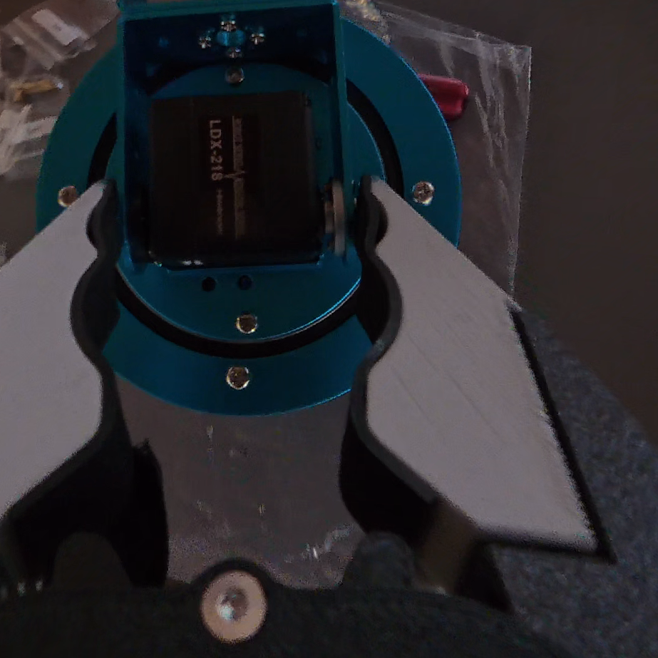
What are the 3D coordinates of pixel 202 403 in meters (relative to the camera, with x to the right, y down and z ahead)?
(-0.036, 0.018, 0.154)

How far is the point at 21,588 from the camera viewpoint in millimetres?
67

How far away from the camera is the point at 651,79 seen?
0.968 ft

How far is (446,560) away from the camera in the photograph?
0.074 meters

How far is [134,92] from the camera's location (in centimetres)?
13.8

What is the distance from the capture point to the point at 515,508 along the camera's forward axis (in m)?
0.072

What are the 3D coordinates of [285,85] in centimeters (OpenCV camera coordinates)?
(-1.4, -7.1, 15.5)

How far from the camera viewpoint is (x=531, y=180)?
28.4 cm

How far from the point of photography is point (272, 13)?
13.3cm

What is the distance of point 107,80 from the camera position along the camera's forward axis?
0.507ft

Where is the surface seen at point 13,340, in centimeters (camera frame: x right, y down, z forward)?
(-4.7, 0.1, 8.0)

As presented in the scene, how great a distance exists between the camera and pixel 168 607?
2.15 inches
